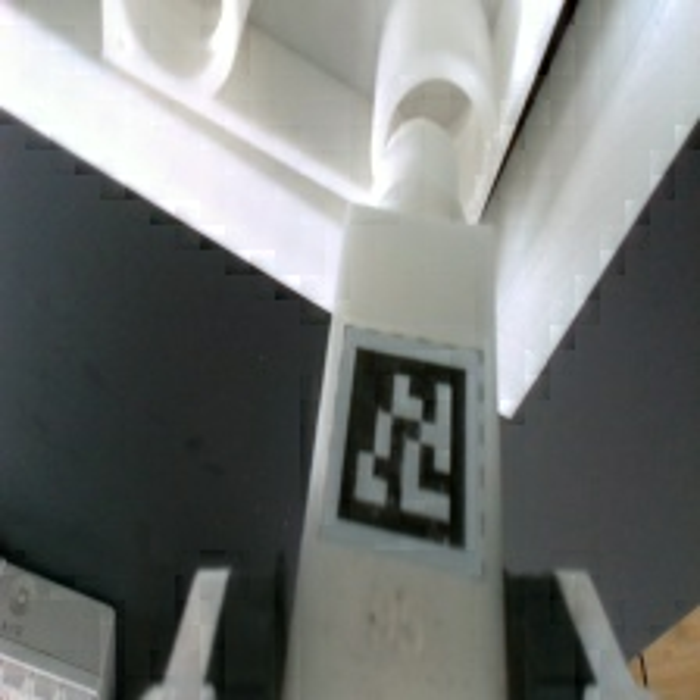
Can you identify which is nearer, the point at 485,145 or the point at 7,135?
the point at 485,145

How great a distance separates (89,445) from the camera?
10.44 inches

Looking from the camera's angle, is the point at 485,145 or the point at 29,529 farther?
the point at 29,529

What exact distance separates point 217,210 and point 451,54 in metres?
0.074

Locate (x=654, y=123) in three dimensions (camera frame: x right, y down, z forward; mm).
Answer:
(75, -31, 124)

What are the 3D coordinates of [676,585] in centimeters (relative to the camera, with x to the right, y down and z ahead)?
(17.5, 7.4, 26.9)

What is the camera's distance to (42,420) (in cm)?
25.9

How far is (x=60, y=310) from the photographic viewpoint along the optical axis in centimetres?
22.2

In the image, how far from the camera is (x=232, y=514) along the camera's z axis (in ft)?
0.923

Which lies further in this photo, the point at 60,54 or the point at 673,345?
the point at 673,345

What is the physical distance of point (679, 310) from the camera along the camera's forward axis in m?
0.187

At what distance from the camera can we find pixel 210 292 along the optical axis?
0.679 feet

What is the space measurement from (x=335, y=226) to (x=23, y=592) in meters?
0.308

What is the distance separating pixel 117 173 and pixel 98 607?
0.264 meters

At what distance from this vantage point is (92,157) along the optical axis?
0.147 metres

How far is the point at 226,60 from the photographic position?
134mm

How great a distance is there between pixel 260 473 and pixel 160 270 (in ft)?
0.279

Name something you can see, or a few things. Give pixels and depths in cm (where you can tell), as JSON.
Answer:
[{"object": "round peg", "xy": [423, 132]}, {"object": "larger white seat block", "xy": [251, 95], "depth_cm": 14.3}]
